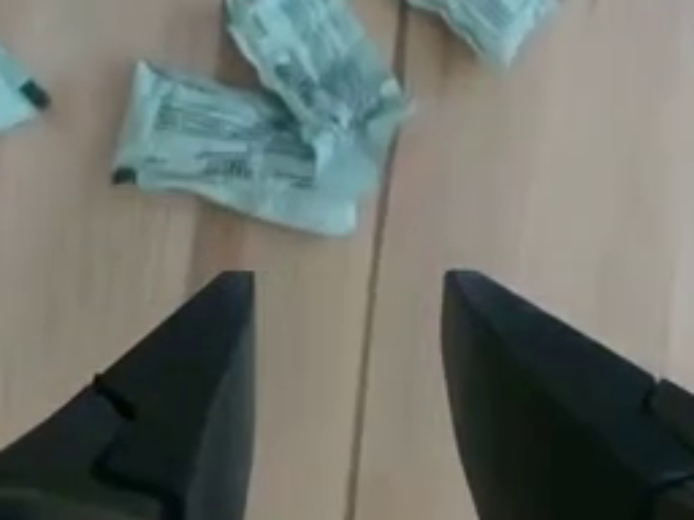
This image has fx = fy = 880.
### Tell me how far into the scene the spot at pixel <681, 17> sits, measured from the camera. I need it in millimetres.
246 mm

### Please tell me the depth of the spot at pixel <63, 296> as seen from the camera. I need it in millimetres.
188 mm

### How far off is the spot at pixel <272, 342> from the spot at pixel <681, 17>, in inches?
5.7 in

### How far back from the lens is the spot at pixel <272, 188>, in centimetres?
19.9 cm

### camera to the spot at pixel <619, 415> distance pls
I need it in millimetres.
73 mm

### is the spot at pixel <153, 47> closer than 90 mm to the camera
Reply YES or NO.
NO

